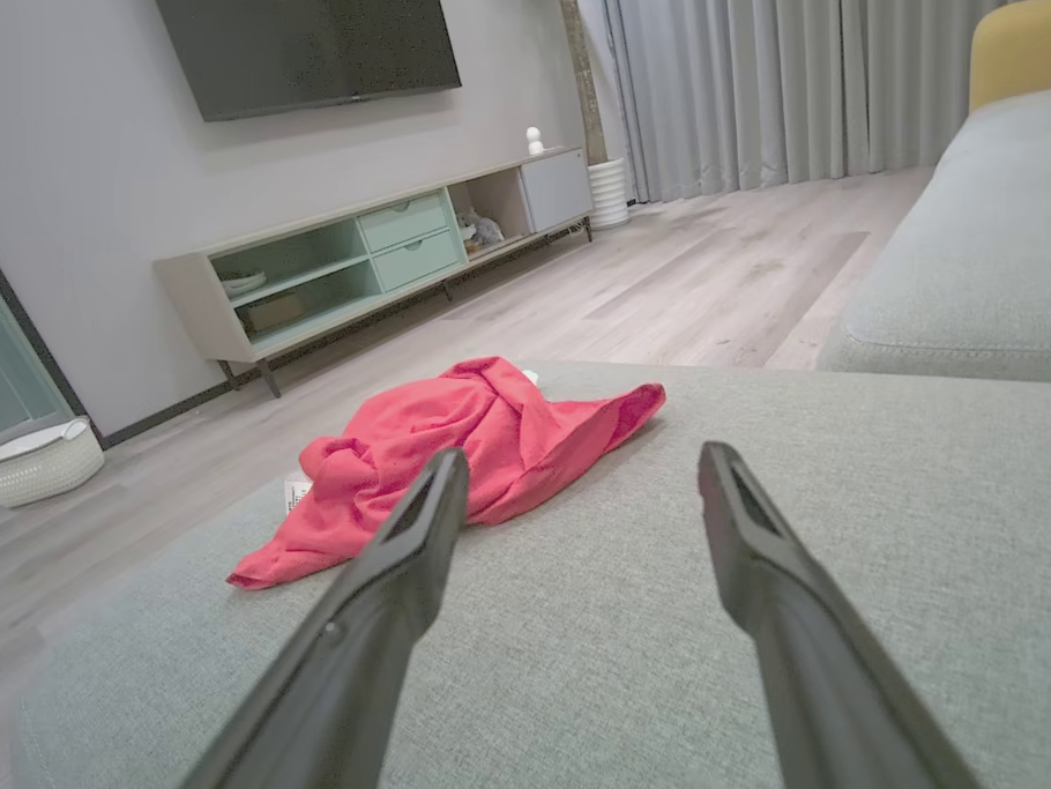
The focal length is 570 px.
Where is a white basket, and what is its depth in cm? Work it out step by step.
Position in the image: (37, 461)
Endpoints: (26, 433), (45, 499)
Apparent size = sqrt((45 - 26)^2 + (499 - 433)^2) = 69 px
True size ≈ 19.9 cm
Depth = focal length * true size / apparent size = 570 * 19.9 / 69 = 164.4 cm
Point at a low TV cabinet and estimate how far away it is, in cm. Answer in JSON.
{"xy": [378, 257], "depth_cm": 213.8}
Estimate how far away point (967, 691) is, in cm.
17.9
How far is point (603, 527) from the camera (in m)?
0.299
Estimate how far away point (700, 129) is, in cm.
354.4
